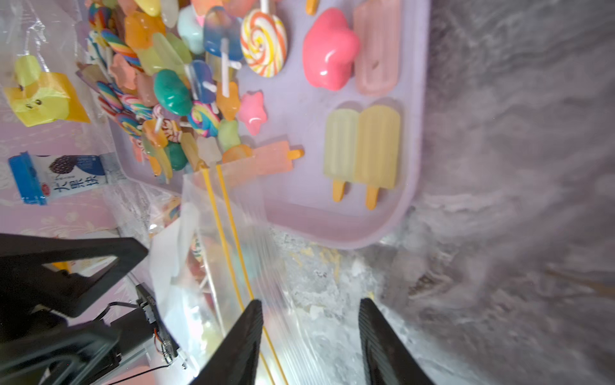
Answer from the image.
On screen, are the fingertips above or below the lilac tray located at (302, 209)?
below
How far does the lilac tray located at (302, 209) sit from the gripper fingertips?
4.6 cm
